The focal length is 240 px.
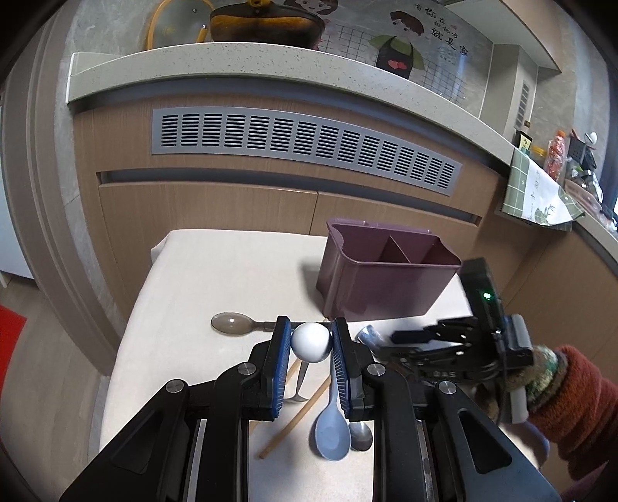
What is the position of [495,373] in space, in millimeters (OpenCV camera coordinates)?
(174, 106, 152)

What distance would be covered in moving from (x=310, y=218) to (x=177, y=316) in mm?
286

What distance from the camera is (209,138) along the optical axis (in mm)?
315

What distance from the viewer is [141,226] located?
1.246ft

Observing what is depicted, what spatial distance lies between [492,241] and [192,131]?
785 millimetres

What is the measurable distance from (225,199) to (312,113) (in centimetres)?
20.6

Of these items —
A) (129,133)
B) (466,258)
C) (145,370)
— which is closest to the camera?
(145,370)

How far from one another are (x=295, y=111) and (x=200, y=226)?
26.3cm

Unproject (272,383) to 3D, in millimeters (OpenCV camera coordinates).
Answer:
(-13, 42, 73)

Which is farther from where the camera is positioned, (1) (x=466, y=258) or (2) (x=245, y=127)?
(1) (x=466, y=258)

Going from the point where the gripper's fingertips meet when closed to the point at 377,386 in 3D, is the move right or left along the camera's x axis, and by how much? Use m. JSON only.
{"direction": "right", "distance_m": 0.023}

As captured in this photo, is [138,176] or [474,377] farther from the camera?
[138,176]

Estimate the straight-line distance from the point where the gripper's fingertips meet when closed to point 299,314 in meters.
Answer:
0.175

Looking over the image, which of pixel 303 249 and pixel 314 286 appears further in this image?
pixel 303 249

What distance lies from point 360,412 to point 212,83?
409 mm

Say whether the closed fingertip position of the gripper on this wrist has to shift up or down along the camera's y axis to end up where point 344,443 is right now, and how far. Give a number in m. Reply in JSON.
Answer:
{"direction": "down", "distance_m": 0.132}

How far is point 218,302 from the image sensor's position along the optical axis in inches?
11.41

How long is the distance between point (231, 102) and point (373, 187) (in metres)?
0.288

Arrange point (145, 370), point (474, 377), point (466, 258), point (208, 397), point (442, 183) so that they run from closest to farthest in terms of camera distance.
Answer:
1. point (208, 397)
2. point (474, 377)
3. point (145, 370)
4. point (442, 183)
5. point (466, 258)

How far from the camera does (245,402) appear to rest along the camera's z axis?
0.209 feet

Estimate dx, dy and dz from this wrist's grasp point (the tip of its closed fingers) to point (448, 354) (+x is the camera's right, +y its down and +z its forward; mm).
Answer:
(136, 57, 61)

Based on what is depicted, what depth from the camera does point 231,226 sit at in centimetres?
41.9

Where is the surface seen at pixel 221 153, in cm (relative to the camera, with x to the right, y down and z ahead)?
(-14.3, -17.3, 33.6)

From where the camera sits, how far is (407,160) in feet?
1.272

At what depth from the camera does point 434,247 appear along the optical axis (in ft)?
1.108

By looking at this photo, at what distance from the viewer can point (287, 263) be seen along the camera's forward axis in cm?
37.9

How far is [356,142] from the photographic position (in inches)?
14.09
